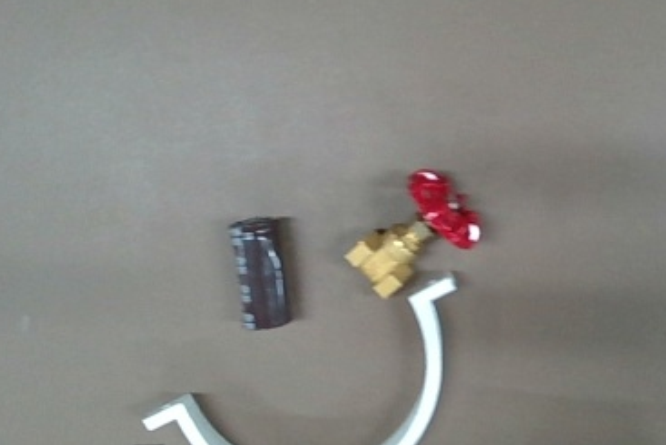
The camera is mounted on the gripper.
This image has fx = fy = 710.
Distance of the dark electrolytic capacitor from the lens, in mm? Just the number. 399
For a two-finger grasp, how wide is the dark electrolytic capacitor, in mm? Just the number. 25
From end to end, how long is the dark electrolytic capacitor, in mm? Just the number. 63
